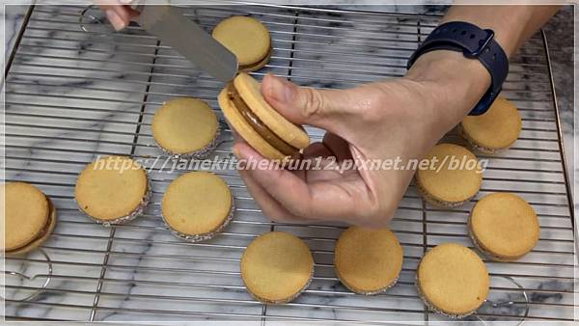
**Question:** Okay, and how long is the sandwich cookie at (260, 120)? In inches, please.
**Answer:** 2.0 in

**Question:** Which is closer to the camera if you compare the round cookie at (112, 190) and the sandwich cookie at (260, 120)?
**Answer:** the sandwich cookie

**Question:** Looking at the picture, what's the actual width of the round cookie at (112, 190)? In inches, please.
**Answer:** 1.9 in

**Question:** Find the distance between the wristwatch at (471, 50) and the camera. In inches, please.
**Answer:** 22.2 in

